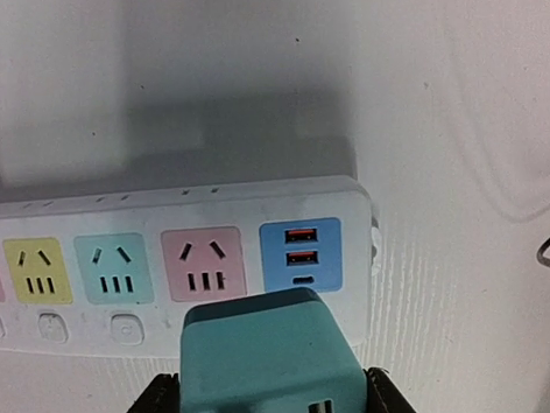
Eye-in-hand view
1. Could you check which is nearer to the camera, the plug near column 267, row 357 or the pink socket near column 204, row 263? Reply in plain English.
The plug, I think.
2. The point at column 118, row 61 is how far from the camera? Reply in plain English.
Estimated at 176 mm.
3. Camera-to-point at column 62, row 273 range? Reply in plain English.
The point at column 62, row 273 sits about 169 mm away.
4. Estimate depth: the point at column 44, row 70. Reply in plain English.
175 mm, roughly.
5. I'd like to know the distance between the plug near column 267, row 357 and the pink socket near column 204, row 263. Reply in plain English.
I get 91 mm.
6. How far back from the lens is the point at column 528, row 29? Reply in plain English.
178 mm, roughly.
